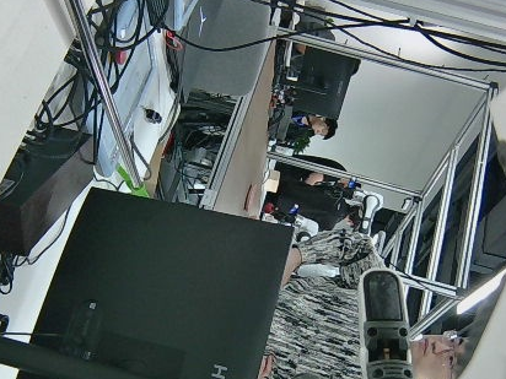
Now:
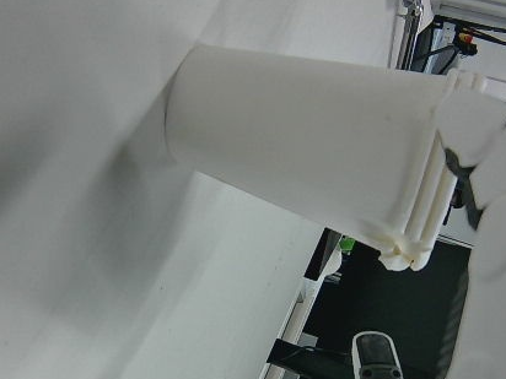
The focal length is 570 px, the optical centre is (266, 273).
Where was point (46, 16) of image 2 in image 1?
out of view
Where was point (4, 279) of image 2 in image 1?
out of view
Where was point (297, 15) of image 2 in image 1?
out of view
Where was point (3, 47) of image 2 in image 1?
out of view
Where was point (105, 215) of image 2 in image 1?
out of view
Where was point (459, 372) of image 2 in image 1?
on the gripper
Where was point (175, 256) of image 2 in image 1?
out of view
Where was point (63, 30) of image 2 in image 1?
out of view
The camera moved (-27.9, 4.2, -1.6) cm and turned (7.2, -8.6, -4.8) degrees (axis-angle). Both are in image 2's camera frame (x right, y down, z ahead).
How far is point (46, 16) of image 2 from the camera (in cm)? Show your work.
Match in image 1: out of view, so can't triangulate
Estimated depth ≈ 15.6 cm
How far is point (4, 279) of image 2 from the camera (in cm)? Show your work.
Match in image 1: out of view, so can't triangulate
Estimated depth ≈ 17.6 cm
